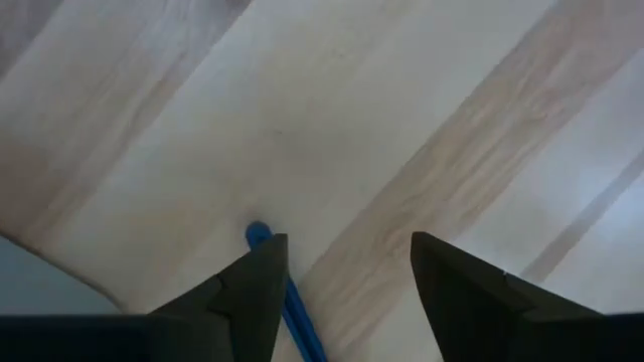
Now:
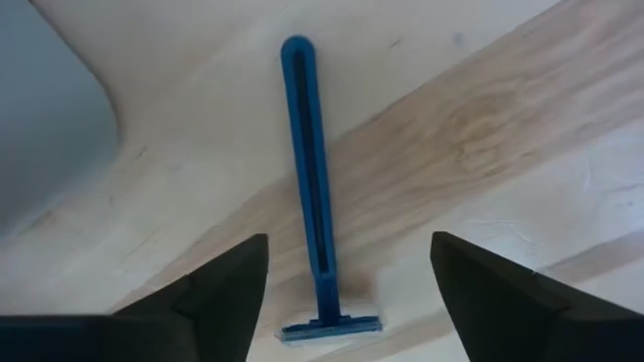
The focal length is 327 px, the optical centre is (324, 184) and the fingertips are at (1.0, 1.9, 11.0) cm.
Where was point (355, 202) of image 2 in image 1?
[330, 317]
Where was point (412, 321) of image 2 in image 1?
out of view
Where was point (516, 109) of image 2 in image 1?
[415, 219]
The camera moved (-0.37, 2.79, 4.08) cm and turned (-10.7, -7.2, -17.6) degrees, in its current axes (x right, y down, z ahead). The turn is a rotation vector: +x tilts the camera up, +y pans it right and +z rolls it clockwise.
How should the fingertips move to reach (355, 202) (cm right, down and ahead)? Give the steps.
Match in image 1: (330, 317)
Lens distortion: small
With the camera's turn undone = (330, 317) rotated by (10.7, 7.2, 17.6) degrees = (340, 253)
Parallax in y = 253 - 202 = 51 px
Pixels from centre = 253 - 184 = 69 px
Depth = (focal length * move down - pixels from centre * move ahead) / parallax = (327 * 2.79 - 69 * 4.08) / 51 = (912.33 - 281.52) / 51 = 630.81 / 51 = 12.4 cm
Right of the camera = (x - centre x) * depth / focal length = (355 - 324) * 12.4 / 327 = 1.2 cm
Down from the camera = (y - centre y) * depth / focal length = (202 - 184) * 12.4 / 327 = 0.7 cm
From the fingertips = (right, down, depth) - fingertips = (1.2, 0.7, 12.4) - (1.0, 1.9, 11.0) = (0.2, -1.2, 1.4) cm
Between the fingers? no
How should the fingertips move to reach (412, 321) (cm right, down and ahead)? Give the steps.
Match in image 1: out of view, so can't triangulate
Depth: about 14.9 cm
Right of the camera = (x - centre x) * depth / focal length = (412 - 324) * 14.9 / 327 = 4.0 cm
Down from the camera = (y - centre y) * depth / focal length = (321 - 184) * 14.9 / 327 = 6.2 cm
From the fingertips = (right, down, depth) - fingertips = (4.0, 6.2, 14.9) - (1.0, 1.9, 11.0) = (3.0, 4.3, 3.9) cm
Between the fingers? no
